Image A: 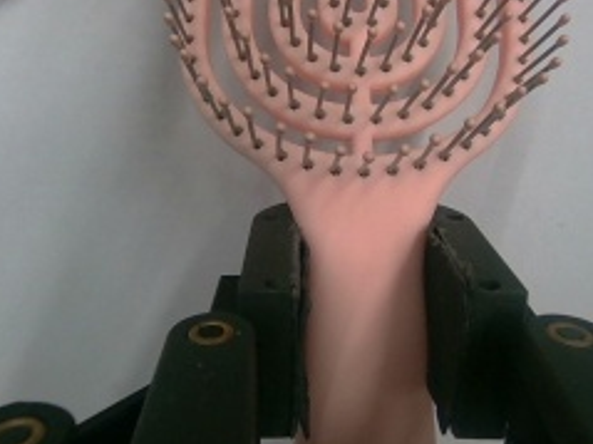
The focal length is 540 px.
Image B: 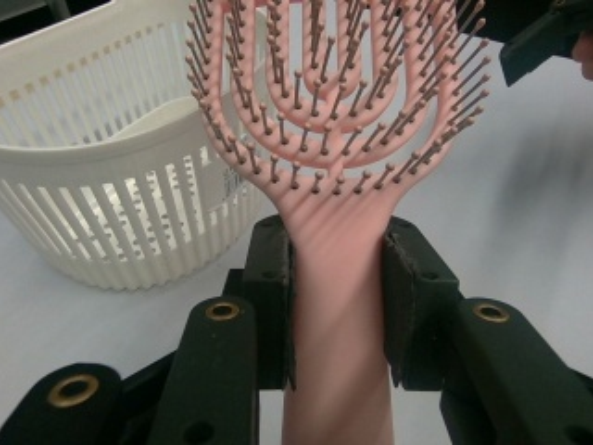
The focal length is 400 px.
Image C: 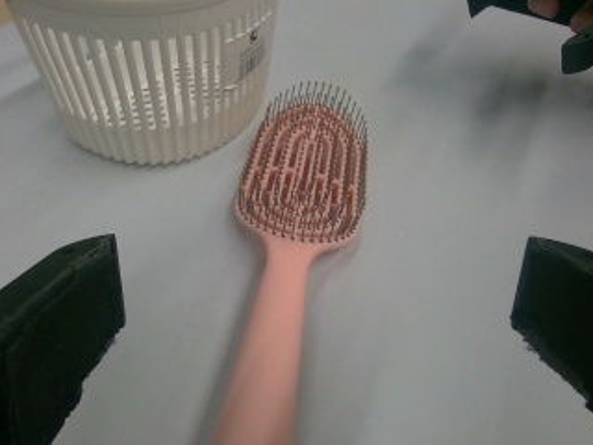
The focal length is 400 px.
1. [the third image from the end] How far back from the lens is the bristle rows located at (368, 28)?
0.083 meters
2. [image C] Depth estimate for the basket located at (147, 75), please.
0.194 meters
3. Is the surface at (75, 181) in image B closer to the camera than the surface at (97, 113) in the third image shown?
yes
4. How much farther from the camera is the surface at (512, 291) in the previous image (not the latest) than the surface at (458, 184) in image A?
0.092 meters
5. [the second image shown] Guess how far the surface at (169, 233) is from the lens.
0.188 meters
